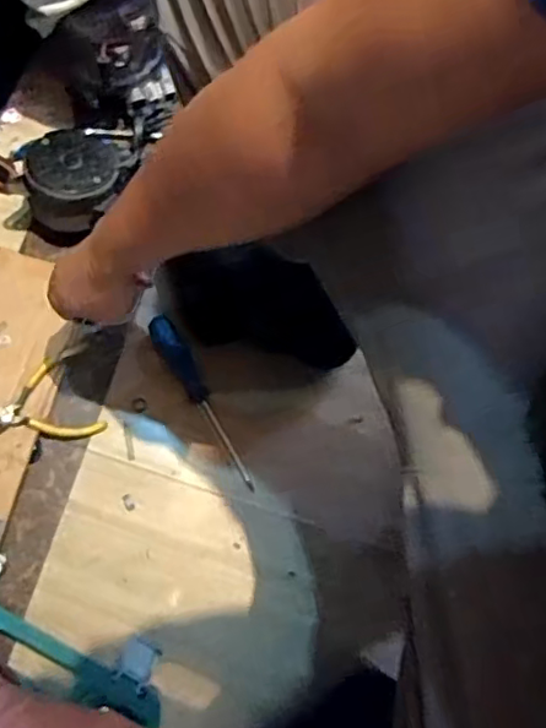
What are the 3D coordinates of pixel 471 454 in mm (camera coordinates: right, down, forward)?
(97, 45, 381)

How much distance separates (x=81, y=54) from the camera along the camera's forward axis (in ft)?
2.61

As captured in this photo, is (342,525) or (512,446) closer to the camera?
(512,446)

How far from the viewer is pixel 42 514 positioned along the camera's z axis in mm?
681

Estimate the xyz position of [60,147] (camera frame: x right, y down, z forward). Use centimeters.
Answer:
(-23.2, -23.5, 71.8)

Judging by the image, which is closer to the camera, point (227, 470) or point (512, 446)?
point (512, 446)

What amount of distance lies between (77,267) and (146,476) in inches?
10.57

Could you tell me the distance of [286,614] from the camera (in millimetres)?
682

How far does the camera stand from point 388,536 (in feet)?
2.33

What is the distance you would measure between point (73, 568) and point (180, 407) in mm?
191

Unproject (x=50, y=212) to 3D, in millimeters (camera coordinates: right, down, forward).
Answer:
(-239, -161, 709)

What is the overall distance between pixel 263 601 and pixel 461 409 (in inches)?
14.90

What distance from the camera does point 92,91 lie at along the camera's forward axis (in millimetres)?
782

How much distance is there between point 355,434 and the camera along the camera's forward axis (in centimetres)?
74.4

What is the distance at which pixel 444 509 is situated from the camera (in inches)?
14.84

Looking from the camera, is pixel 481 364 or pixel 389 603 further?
pixel 389 603

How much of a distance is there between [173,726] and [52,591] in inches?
6.36

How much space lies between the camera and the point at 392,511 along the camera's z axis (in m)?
0.72

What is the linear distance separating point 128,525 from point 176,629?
0.11 meters

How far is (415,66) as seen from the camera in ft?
0.92

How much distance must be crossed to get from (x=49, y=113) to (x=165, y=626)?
59.7 cm
